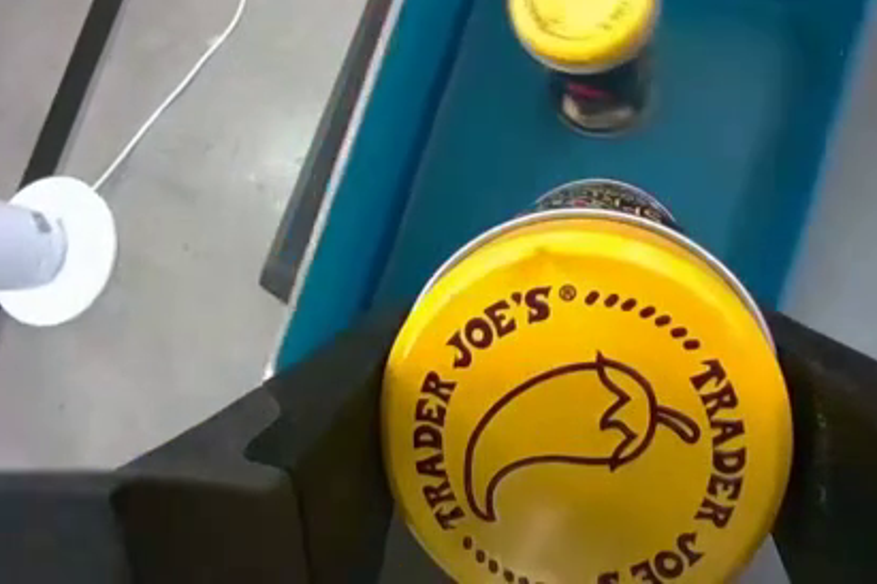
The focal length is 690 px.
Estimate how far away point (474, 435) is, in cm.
7.7
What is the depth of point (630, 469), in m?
0.075
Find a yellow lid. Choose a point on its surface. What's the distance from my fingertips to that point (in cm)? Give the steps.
Where the fingertips would meet: pixel (572, 328), depth ≈ 11.0 cm
Yellow lid: pixel (590, 412), depth ≈ 7.5 cm
Forward = object depth − fingertip depth = 7.5 − 11.0 = -3.5 cm
Right of the fingertips ≈ -0.1 cm
Down from the fingertips ≈ 0.3 cm
Straight-line distance = √(forward² + right² + down²) = √((-3.5)² + (-0.1)² + 0.3²) = 3.5 cm
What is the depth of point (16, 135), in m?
1.472
